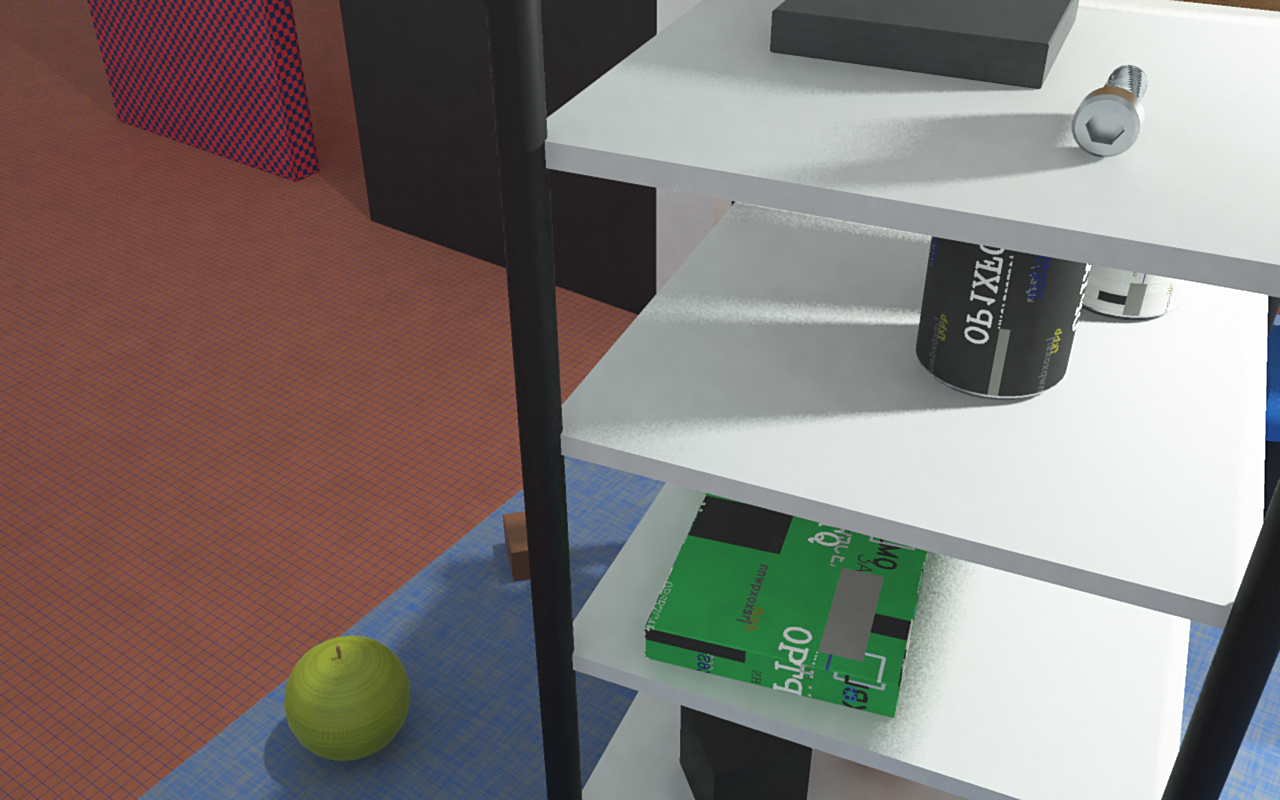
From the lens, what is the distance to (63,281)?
2.627 meters

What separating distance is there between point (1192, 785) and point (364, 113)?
2.466 metres

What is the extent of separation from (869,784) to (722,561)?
0.640 ft

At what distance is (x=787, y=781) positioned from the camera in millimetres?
711

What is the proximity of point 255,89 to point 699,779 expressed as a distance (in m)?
2.623

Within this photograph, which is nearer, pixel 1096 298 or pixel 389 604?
pixel 1096 298

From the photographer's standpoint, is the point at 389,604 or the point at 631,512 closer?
the point at 389,604

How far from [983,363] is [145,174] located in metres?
2.939

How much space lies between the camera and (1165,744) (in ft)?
1.958

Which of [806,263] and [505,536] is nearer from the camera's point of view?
[806,263]

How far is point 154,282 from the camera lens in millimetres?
2620

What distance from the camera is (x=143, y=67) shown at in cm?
318.8

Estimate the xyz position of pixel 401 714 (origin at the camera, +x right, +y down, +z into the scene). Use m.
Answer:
(-0.151, 0.199, 0.771)

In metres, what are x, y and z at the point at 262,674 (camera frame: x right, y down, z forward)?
(-0.525, 0.382, 1.690)

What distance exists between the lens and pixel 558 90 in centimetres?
233.0

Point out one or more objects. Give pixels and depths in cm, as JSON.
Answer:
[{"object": "block", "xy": [740, 761], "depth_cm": 69.5}]

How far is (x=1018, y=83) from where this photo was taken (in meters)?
0.530

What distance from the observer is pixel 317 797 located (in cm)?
76.2
